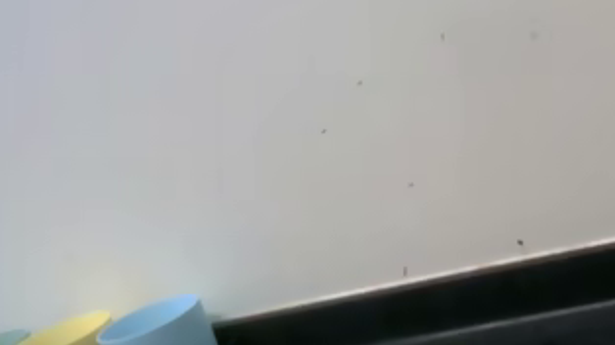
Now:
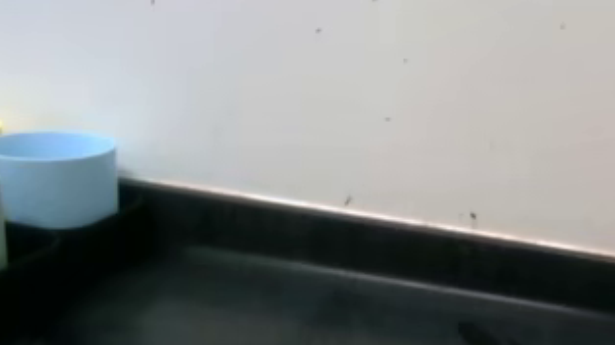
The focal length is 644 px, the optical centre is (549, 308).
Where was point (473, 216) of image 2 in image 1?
[520, 243]
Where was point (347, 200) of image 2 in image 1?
[404, 271]
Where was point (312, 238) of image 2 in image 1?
[386, 317]
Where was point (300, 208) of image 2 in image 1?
[367, 294]
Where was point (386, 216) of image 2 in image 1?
[443, 273]
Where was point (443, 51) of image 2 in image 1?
[437, 105]
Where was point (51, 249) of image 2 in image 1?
out of view
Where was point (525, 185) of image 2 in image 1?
[557, 196]
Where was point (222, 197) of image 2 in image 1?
[299, 309]
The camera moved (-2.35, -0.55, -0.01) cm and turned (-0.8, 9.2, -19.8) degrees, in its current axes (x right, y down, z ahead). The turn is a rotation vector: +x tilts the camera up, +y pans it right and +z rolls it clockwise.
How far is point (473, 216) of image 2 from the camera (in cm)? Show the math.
In image 1: (520, 243)
Lens distortion: small
Without the rotation = (520, 243) rotated by (0.8, -9.2, 19.8) degrees = (443, 209)
Shift in x = 443 − 473 = -30 px
Pixels from centre = 443 − 549 = -106 px
Depth = (focal length × move right − pixels from centre × move ahead) / shift = (644 × (-2.35) − (-106) × (-0.01)) / (-30) = (-1513.4 − 1.06) / (-30) = -1514.46 / (-30) = 50.5 cm
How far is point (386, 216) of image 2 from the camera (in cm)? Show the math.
In image 1: (443, 273)
Lens distortion: small
Without the rotation = (443, 273) rotated by (0.8, -9.2, 19.8) degrees = (356, 209)
Shift in x = 356 − 386 = -30 px
Pixels from centre = 356 − 549 = -193 px
Depth = (focal length × move right − pixels from centre × move ahead) / shift = (644 × (-2.35) − (-193) × (-0.01)) / (-30) = (-1513.4 − 1.93) / (-30) = -1515.33 / (-30) = 50.5 cm
